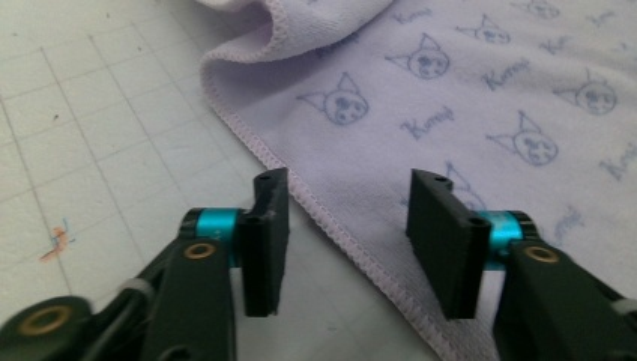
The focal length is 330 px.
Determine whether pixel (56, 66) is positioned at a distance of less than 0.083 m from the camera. nope
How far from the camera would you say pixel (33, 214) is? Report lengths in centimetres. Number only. 10.4
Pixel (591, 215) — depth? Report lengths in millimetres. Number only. 119
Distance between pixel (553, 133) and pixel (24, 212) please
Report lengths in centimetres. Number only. 21.3
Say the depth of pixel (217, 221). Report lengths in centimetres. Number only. 7.7
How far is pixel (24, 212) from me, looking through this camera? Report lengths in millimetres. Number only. 104
